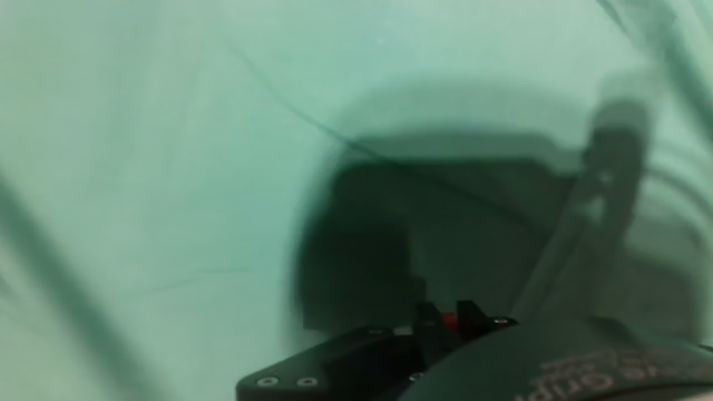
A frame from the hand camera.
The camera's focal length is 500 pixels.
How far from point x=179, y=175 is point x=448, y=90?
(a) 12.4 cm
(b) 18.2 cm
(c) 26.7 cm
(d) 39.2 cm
a
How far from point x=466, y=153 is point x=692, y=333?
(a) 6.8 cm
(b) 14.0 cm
b
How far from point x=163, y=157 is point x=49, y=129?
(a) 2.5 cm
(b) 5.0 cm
b
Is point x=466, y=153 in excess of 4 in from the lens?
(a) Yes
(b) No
a
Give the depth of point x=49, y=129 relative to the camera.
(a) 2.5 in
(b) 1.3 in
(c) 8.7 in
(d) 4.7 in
c
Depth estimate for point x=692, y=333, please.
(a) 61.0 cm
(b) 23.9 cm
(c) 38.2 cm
b
